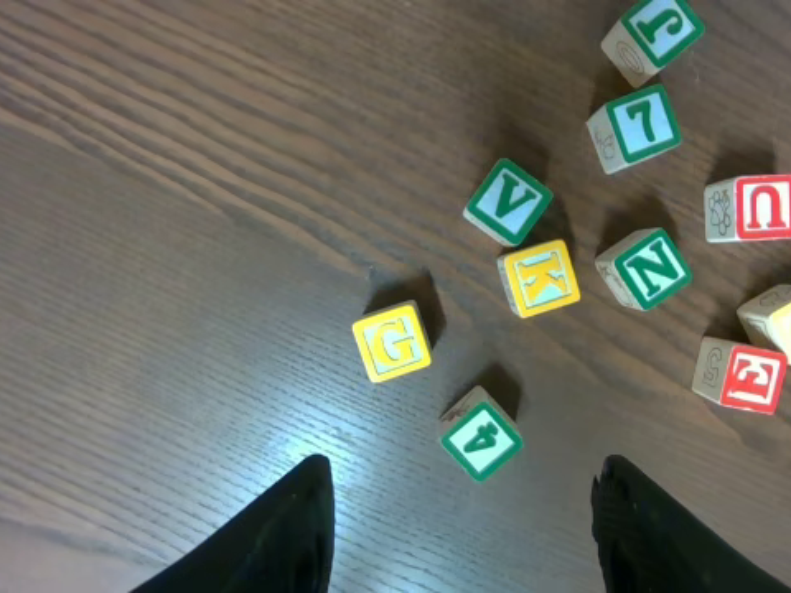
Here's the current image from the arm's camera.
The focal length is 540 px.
If the yellow-topped cube at 388,330 slid into the green-framed cube at 510,203, which way would the green-framed cube at 510,203 get knocked from the camera's view, right or left?

right

Which direction, left or right, is a sideways-moving arm going if it passes over the green-framed cube at 510,203 before the yellow-topped cube at 388,330?

left

